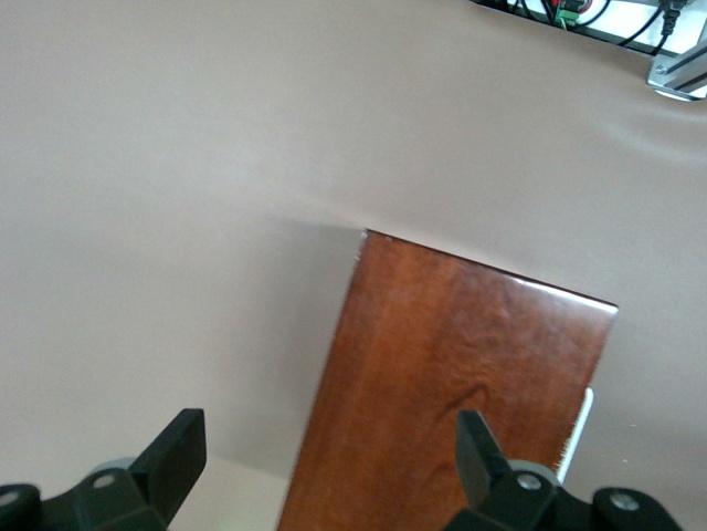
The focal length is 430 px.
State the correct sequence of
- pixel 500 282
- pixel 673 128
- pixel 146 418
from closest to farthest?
pixel 500 282, pixel 673 128, pixel 146 418

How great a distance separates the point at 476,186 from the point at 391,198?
12.4 cm

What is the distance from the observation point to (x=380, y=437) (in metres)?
0.434

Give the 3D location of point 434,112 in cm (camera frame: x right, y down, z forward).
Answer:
(11.2, -22.7, 61.4)

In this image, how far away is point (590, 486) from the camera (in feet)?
2.089

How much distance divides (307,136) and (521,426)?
1.539ft

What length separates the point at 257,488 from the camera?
0.669m

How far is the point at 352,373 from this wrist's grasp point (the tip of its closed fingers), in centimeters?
27.1

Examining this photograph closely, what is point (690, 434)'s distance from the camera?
623mm

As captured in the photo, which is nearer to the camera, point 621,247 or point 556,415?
point 556,415

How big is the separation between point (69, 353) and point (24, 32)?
19.31 inches

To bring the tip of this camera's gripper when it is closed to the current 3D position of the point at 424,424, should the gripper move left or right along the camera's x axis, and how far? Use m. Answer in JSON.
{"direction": "right", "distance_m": 0.079}

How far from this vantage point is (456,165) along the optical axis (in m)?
0.617

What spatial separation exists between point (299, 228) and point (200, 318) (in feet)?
0.678

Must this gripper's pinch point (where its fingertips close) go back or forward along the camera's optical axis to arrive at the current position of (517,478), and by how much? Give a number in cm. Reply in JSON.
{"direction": "back", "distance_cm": 5.7}

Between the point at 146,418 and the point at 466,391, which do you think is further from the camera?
the point at 146,418

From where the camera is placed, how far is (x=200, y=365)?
0.660 m

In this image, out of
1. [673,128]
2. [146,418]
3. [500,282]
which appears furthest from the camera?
[146,418]

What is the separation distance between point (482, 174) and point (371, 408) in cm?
37.2

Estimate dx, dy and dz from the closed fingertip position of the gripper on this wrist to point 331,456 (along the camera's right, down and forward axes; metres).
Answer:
(-0.015, 0.129, 0.274)

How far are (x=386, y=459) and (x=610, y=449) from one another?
0.406 m

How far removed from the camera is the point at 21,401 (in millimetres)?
682

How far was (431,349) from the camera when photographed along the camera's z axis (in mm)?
425

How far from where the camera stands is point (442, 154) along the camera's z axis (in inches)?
24.28

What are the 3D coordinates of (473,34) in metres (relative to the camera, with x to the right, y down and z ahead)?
(0.165, -0.334, 0.604)

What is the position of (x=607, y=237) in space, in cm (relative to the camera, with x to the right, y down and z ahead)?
(36.0, -4.7, 61.2)

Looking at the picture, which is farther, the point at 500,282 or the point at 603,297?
the point at 603,297
